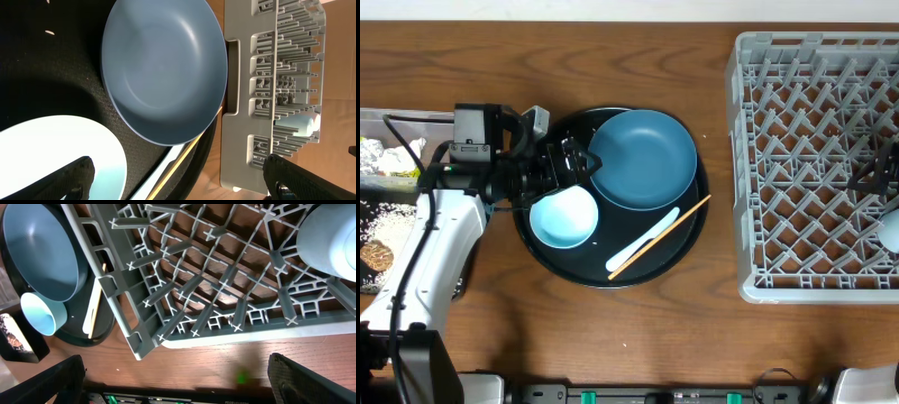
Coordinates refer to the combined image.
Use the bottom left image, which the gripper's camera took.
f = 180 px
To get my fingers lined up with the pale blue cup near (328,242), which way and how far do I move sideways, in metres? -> 0.119 metres right
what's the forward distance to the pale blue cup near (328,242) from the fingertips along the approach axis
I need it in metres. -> Around 0.077 metres
